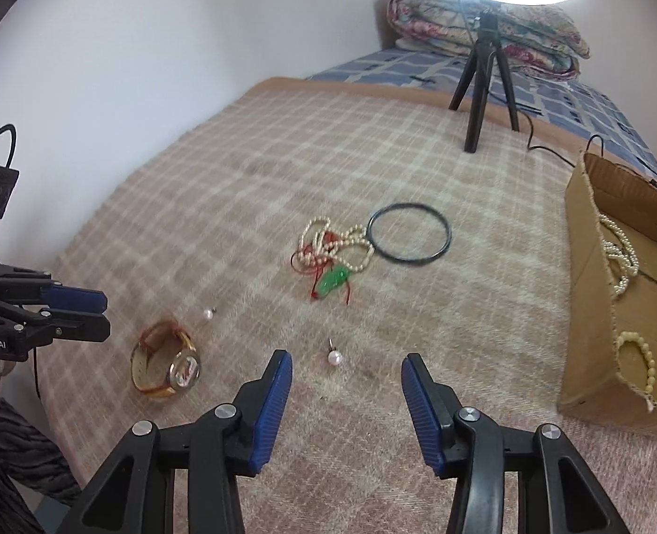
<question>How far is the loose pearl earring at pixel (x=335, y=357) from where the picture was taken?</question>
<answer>6.8 in</answer>
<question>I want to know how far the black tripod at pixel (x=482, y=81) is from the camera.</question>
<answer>10.6 in</answer>
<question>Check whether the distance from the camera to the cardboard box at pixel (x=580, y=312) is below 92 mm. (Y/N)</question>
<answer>N</answer>
